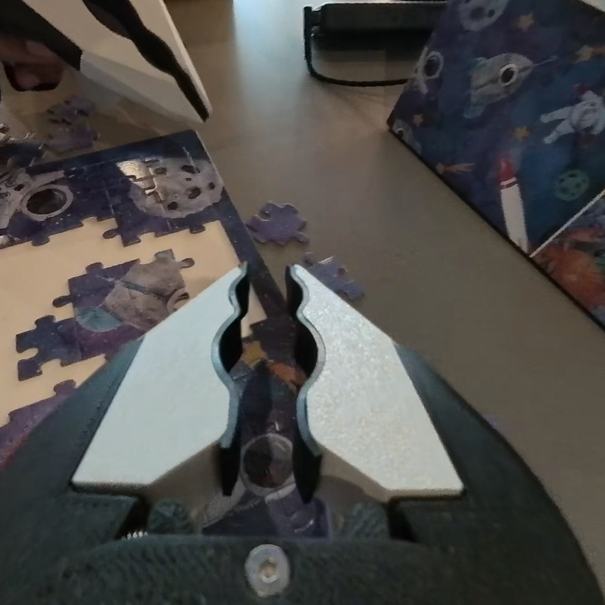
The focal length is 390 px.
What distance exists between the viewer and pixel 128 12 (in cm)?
19.1

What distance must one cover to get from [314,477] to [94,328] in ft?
0.568

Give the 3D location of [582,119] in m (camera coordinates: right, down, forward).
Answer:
(0.147, -0.097, 0.221)

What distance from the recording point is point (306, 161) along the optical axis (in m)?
0.290

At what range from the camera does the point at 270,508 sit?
0.168 metres

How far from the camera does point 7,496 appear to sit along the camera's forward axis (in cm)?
5.8

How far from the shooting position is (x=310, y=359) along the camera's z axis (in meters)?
0.103

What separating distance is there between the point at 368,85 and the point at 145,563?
360 mm

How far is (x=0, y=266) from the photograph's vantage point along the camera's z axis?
8.51 inches

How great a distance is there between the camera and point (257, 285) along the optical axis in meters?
0.228

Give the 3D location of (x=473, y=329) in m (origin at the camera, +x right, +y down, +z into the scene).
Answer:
(0.094, 0.015, 0.228)

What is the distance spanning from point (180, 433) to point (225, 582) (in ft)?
0.092

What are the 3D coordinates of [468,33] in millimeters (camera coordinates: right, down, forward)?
(102, -169, 254)

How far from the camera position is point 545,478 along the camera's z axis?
0.618ft

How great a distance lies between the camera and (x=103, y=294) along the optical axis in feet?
0.701

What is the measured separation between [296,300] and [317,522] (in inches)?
4.09
